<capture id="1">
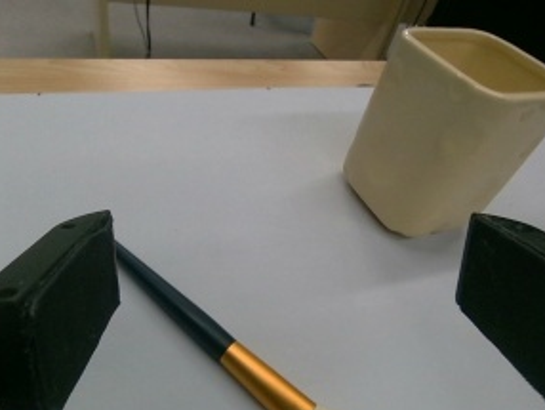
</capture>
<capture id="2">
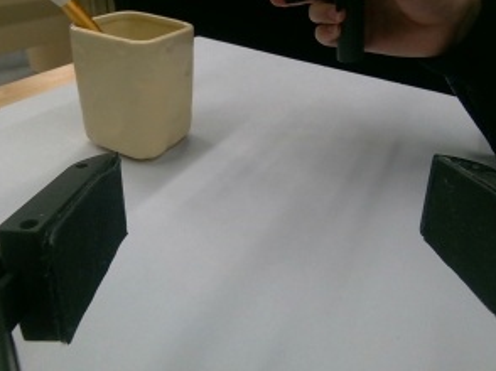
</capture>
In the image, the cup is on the left.
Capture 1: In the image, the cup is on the right.
